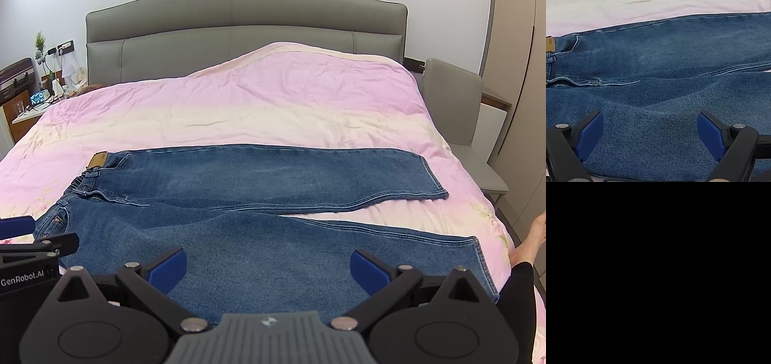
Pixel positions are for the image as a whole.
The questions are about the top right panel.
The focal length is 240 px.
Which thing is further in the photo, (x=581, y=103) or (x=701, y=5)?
(x=701, y=5)

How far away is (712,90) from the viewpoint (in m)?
0.411

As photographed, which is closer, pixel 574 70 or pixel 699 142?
pixel 699 142

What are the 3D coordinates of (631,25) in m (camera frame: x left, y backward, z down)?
(0.072, -0.620, -0.176)

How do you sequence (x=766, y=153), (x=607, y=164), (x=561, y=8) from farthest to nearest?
1. (x=561, y=8)
2. (x=607, y=164)
3. (x=766, y=153)

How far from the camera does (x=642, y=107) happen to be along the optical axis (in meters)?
0.416

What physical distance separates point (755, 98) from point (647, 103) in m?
0.204

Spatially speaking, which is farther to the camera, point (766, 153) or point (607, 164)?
point (607, 164)

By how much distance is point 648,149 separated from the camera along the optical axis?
0.352m

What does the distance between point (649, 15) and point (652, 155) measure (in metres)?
0.433

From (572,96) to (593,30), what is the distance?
27.5cm

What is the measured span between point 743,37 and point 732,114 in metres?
0.271

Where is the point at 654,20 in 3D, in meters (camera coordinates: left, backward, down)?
(0.011, -0.628, -0.191)

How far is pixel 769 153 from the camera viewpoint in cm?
9.3

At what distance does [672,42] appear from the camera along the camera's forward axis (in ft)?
1.874

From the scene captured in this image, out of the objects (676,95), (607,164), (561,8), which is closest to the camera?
(607,164)

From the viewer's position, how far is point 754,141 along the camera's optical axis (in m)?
0.090

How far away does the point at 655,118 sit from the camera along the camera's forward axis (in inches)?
14.58

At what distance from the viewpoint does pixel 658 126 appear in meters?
0.367

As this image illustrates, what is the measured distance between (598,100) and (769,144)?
343mm

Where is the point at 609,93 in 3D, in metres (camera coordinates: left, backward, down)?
(0.093, -0.449, 0.005)

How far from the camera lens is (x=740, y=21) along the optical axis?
62.5 cm

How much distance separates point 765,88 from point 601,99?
0.313m
